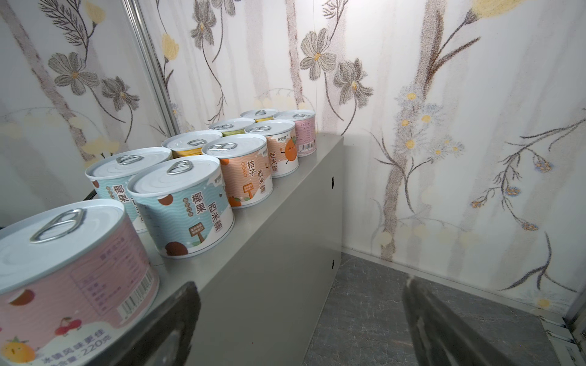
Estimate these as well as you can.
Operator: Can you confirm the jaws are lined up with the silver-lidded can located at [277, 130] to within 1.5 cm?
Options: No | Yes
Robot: No
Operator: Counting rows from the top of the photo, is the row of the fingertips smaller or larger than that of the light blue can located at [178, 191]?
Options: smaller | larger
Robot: larger
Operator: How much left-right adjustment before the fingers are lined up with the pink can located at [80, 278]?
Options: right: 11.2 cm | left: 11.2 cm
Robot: left: 11.2 cm
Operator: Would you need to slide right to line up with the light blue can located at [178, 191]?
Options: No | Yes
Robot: No
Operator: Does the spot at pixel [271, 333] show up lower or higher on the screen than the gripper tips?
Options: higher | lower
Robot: lower
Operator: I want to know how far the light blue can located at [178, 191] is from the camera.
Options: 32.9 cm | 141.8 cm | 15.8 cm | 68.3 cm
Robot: 15.8 cm
